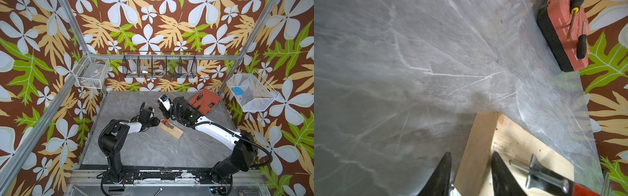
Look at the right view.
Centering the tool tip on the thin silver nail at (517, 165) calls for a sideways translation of 0.05 m right.
